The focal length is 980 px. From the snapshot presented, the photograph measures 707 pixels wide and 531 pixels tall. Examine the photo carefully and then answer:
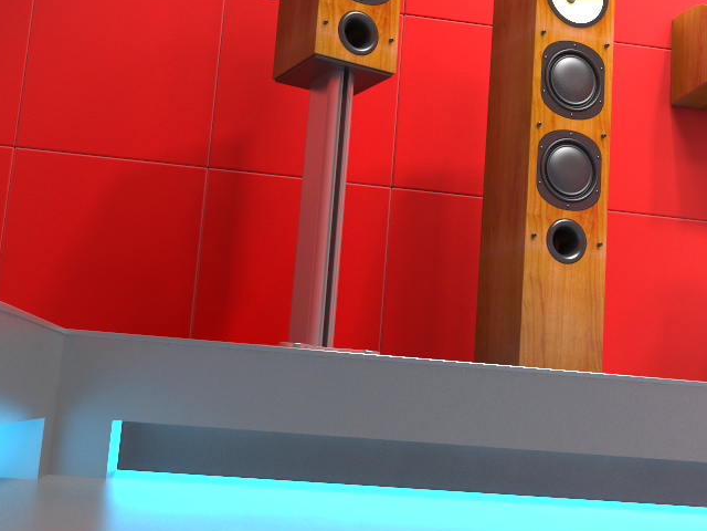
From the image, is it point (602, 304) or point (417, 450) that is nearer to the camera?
point (417, 450)

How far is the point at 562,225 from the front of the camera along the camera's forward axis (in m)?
2.15

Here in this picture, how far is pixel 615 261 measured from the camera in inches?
108

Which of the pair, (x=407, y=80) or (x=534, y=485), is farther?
(x=407, y=80)

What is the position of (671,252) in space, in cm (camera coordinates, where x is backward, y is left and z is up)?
(-277, -90, 4)

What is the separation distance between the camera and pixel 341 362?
5.93ft

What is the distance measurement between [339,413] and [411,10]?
4.56ft

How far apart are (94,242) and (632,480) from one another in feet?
4.73

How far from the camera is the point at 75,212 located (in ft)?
8.37

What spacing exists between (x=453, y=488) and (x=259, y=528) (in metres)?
0.86

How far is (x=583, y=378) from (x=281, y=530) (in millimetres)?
843

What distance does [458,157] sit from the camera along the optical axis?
8.92ft

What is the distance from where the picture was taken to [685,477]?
2083 mm

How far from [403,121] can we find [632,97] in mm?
682

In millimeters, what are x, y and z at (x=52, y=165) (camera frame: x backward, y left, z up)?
(-2558, 785, 261)

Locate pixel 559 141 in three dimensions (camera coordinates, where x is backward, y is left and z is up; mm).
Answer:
(-2169, -458, 276)

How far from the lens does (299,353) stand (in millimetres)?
1798

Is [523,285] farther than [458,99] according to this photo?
No

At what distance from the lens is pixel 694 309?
2.76 metres

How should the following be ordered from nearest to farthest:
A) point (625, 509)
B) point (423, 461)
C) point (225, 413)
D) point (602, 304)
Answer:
1. point (225, 413)
2. point (625, 509)
3. point (423, 461)
4. point (602, 304)

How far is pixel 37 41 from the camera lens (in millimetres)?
2593

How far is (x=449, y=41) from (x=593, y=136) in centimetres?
71

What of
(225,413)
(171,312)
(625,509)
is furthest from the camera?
(171,312)
